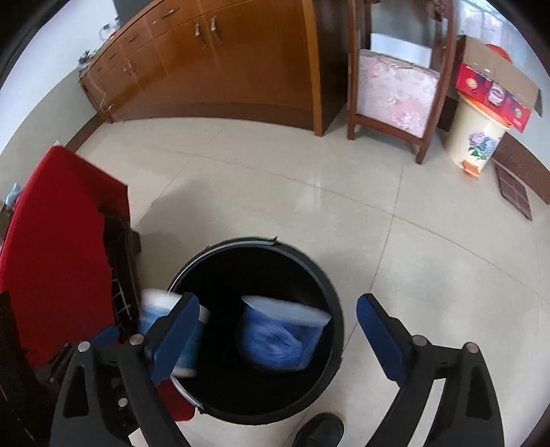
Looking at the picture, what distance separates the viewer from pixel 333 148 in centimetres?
69.8

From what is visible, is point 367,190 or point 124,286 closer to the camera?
point 124,286

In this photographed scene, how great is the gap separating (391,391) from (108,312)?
24.35 inches

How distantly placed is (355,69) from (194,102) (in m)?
0.81

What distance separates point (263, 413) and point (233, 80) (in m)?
0.98

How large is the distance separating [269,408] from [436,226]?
24.40 inches

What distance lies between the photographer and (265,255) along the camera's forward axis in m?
0.29

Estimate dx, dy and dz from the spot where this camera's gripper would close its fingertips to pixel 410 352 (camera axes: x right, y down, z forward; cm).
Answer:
(5.2, 1.0, -6.6)

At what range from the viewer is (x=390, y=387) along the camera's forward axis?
0.34 m

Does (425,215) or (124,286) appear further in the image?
(425,215)

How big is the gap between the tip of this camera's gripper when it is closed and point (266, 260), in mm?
182

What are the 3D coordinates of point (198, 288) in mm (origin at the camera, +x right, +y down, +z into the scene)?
(-122, 80, 305)

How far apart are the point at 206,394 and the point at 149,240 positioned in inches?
22.66

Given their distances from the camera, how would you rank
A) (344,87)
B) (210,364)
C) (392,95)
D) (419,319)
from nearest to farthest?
(210,364)
(419,319)
(392,95)
(344,87)

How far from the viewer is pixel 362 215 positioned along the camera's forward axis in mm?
554

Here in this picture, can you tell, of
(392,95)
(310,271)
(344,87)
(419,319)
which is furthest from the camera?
(344,87)

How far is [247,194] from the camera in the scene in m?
0.65

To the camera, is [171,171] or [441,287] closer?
[441,287]

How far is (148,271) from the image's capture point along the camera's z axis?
57.2cm

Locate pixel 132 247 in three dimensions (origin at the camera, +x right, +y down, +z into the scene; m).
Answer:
(-0.454, 0.034, 0.552)

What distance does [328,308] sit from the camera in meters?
0.23

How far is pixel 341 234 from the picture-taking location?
53.8 cm

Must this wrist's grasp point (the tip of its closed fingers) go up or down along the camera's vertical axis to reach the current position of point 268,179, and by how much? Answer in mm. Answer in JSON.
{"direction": "up", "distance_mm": 222}

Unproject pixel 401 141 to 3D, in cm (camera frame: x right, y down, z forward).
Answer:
(49.9, -38.3, 67.8)

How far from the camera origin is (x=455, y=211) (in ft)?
1.67

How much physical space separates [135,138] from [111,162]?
22.7 centimetres

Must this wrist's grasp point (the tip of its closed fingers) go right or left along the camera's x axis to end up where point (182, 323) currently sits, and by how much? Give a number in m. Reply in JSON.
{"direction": "left", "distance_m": 0.047}
